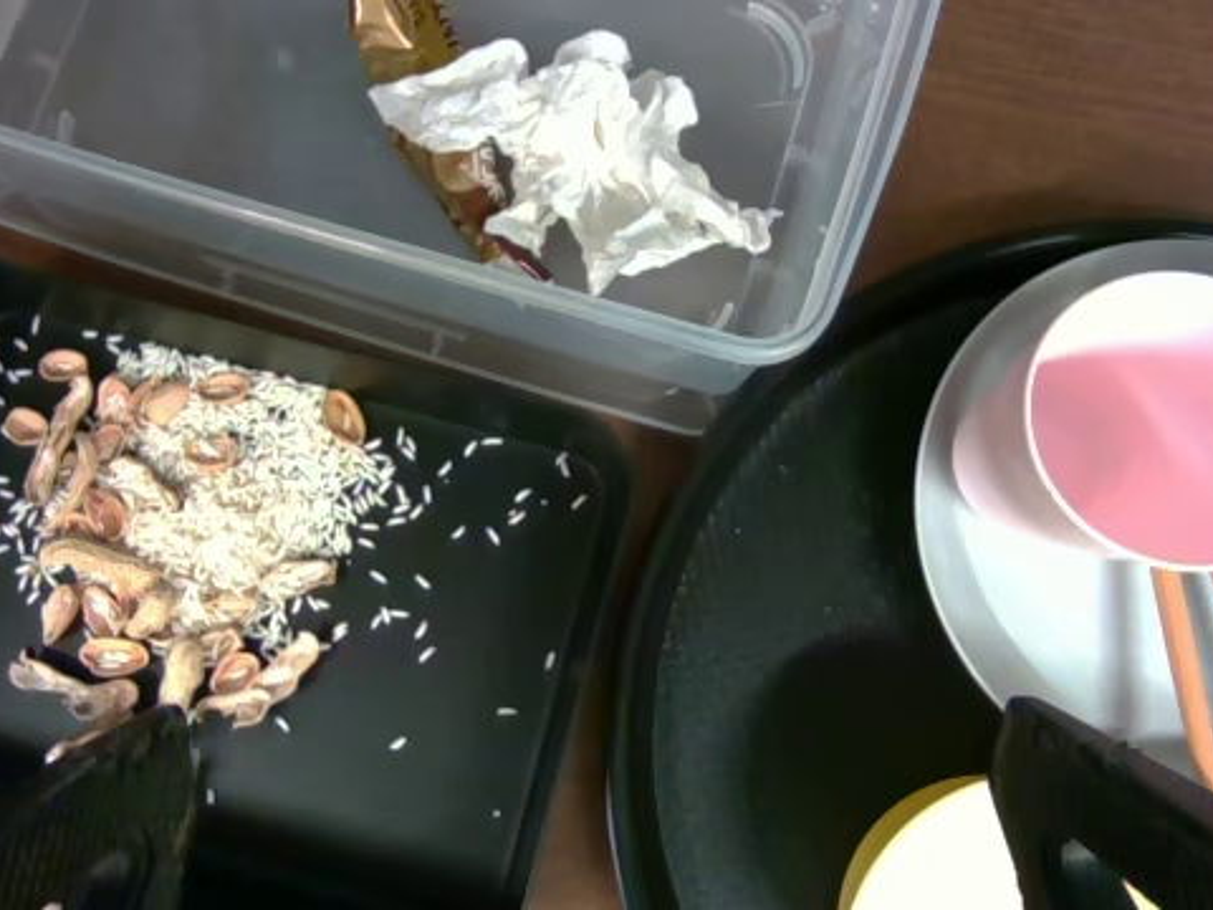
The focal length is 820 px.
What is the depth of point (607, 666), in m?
0.28
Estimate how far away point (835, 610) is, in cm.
28.9
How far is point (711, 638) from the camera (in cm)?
28.8
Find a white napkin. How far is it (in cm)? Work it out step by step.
Position in the image: (582, 125)
Edges: (499, 235), (669, 76)
Apparent size = sqrt((669 - 499)**2 + (235 - 76)**2) = 233 px
Actual size ~ 8.1 cm
Distance = focal length * actual size / apparent size = 820 * 8.1 / 233 = 28.5 cm
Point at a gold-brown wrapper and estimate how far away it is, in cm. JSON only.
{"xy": [425, 46], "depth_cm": 30.1}
